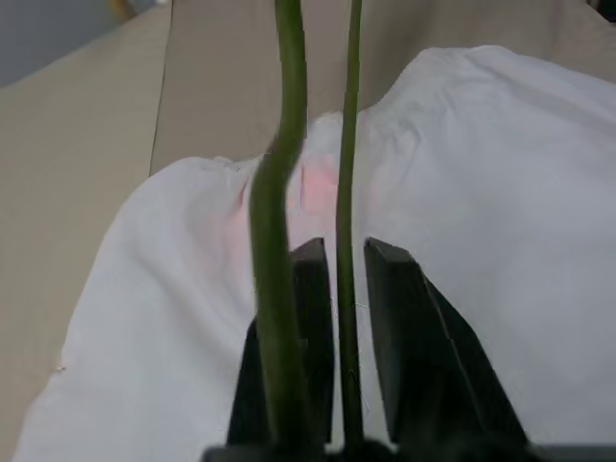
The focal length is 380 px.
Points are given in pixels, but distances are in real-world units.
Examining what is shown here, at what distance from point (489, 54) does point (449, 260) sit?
0.155 metres

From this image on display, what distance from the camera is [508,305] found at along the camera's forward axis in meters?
0.194

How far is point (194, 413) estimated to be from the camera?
23.0 cm

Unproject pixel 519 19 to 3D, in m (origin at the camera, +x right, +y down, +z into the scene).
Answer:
(0.175, -0.174, 0.309)

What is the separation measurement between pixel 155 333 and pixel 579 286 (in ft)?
0.848

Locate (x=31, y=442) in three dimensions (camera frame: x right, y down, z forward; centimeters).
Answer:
(-20.3, 15.6, 27.9)

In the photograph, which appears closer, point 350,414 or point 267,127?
point 350,414

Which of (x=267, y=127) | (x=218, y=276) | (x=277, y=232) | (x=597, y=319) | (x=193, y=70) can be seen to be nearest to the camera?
(x=277, y=232)

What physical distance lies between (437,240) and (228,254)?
14.0 cm

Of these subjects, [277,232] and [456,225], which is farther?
[456,225]

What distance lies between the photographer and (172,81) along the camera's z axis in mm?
485

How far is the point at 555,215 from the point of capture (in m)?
0.207

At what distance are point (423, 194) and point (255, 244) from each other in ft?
0.627

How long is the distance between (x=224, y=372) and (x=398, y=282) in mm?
190

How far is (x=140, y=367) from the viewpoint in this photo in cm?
26.5

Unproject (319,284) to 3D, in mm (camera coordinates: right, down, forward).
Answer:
(2, 10, 74)

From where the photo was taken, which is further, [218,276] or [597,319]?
[218,276]

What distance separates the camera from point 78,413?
10.82 inches

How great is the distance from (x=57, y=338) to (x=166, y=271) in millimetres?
134

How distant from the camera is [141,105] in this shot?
0.483m

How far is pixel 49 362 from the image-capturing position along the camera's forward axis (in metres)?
0.314

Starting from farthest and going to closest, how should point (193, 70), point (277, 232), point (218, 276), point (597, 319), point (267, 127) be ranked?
point (193, 70)
point (267, 127)
point (218, 276)
point (597, 319)
point (277, 232)

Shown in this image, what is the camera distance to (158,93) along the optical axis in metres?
0.482
